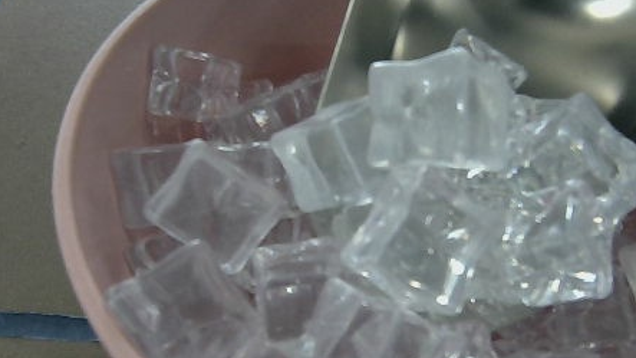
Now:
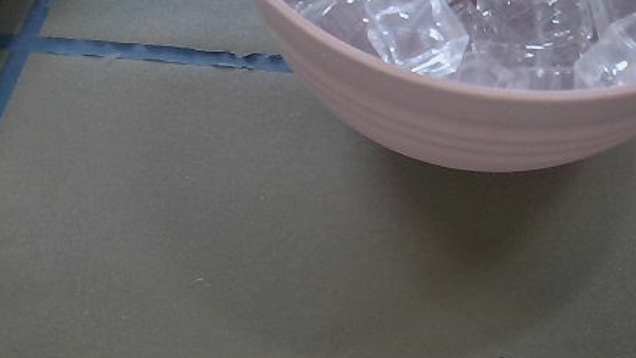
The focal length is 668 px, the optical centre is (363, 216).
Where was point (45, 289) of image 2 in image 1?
out of view
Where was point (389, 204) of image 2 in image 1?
out of view
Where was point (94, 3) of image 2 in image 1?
out of view
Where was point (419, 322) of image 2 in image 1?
out of view
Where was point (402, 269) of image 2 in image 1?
out of view
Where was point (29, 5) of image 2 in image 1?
out of view
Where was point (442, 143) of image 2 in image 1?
out of view
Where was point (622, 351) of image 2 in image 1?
out of view
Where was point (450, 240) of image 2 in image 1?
out of view
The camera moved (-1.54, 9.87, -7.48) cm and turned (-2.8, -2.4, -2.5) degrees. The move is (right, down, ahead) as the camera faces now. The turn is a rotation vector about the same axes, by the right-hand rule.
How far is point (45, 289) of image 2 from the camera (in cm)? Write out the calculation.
Match in image 1: out of view, so can't triangulate
Depth by eye ≈ 25.7 cm
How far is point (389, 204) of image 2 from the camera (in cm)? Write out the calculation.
Match in image 1: out of view, so can't triangulate
Depth by eye ≈ 27.8 cm
